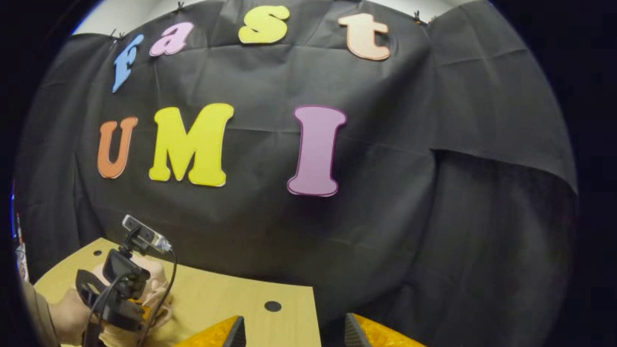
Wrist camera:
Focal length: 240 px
please estimate depth for the spot at (307, 230)
1) 780 millimetres
2) 1498 millimetres
3) 406 millimetres
Answer: 1)
please estimate depth for the spot at (126, 156)
1) 295 millimetres
2) 481 millimetres
3) 786 millimetres
Answer: 3)
please estimate depth for the spot at (144, 130)
1) 779 millimetres
2) 1217 millimetres
Answer: 1)
please estimate depth for the spot at (235, 296)
1) 665 millimetres
2) 2098 millimetres
3) 1181 millimetres
4) 3727 millimetres
Answer: 1)
please estimate depth for the spot at (150, 131)
1) 779 millimetres
2) 1114 millimetres
Answer: 1)
please estimate depth for the spot at (456, 242)
1) 114 millimetres
2) 681 millimetres
3) 376 millimetres
4) 207 millimetres
Answer: 2)
